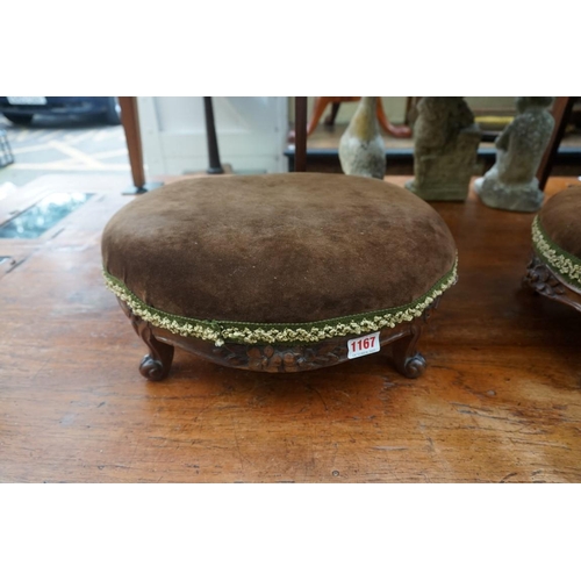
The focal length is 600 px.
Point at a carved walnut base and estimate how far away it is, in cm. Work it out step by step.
Pixel: (277, 351)
Endpoints: (149, 351), (416, 351)
Apparent span = 416 - 149 = 267 px
Real span ~ 27.2 cm
Depth = focal length * real span / apparent span = 600 * 27.2 / 267 = 61.1 cm
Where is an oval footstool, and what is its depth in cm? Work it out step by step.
Pixel: (277, 271)
Endpoints: (106, 271), (454, 271)
Apparent span = 454 - 106 = 348 px
Real span ~ 35.2 cm
Depth = focal length * real span / apparent span = 600 * 35.2 / 348 = 60.7 cm
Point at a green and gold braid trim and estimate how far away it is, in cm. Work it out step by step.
Pixel: (281, 330)
Endpoints: (135, 313), (456, 278)
Apparent span = sqrt((456 - 135)**2 + (313 - 278)**2) = 323 px
Real span ~ 31.3 cm
Depth = focal length * real span / apparent span = 600 * 31.3 / 323 = 58.1 cm
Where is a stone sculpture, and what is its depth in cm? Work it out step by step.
Pixel: (518, 158)
Endpoints: (502, 208), (539, 97)
Apparent span = sqrt((539 - 502)**2 + (208 - 97)**2) = 117 px
Real span ~ 21.3 cm
Depth = focal length * real span / apparent span = 600 * 21.3 / 117 = 109.2 cm
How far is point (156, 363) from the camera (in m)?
0.678
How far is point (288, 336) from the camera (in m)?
0.576
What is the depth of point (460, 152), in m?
1.108
